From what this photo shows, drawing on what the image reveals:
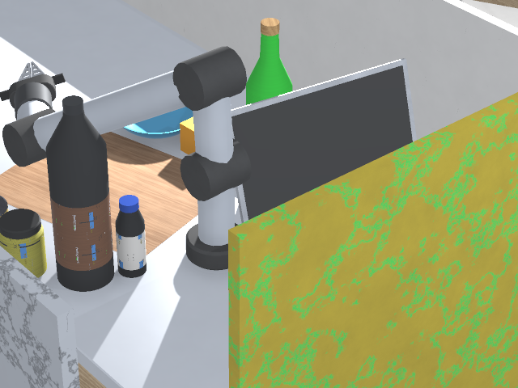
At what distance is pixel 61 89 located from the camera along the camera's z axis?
2663mm

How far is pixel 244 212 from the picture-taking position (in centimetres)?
223.5

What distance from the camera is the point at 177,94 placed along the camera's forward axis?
2.076 meters

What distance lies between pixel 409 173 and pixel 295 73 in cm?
103.9

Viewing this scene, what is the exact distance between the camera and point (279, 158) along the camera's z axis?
224.7cm

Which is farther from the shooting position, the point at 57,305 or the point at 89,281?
the point at 89,281

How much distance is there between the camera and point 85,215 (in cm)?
207.4

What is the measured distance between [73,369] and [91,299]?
658 millimetres

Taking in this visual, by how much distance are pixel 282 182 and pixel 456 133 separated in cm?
54.9

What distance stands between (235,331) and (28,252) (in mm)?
586

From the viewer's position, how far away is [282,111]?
223.3cm

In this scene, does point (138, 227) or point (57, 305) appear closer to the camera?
point (57, 305)

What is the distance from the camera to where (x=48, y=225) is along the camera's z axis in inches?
90.41

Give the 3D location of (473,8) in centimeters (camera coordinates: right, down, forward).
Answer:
(35.1, -30.5, 232.0)

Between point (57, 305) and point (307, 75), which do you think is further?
point (307, 75)

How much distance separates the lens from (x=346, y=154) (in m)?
2.309

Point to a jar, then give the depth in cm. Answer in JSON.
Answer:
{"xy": [24, 239], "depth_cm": 212.4}

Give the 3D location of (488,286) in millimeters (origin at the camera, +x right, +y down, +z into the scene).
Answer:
(320, 129, 1969)
